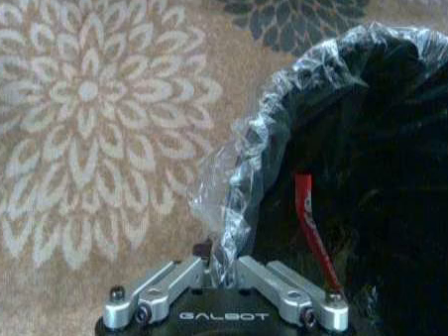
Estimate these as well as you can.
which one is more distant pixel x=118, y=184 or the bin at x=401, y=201 pixel x=118, y=184
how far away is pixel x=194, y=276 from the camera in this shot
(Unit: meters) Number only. 0.149
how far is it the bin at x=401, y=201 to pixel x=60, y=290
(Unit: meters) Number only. 0.401
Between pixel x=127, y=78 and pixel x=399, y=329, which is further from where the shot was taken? pixel x=127, y=78
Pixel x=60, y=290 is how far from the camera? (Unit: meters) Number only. 0.414
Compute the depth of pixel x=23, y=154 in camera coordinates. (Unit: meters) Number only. 0.459
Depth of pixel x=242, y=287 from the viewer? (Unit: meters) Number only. 0.150
